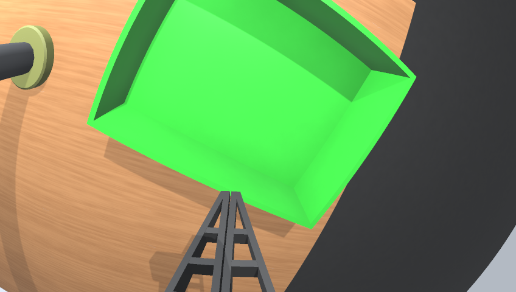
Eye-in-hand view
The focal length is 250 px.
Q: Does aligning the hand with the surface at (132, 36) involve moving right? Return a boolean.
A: false
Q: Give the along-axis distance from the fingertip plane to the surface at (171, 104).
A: 18 centimeters
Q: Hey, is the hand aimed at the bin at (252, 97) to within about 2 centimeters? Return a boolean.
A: false
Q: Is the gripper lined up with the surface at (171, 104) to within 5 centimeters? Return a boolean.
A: false
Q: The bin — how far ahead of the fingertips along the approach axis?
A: 19 centimeters
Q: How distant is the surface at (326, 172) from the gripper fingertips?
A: 20 centimeters
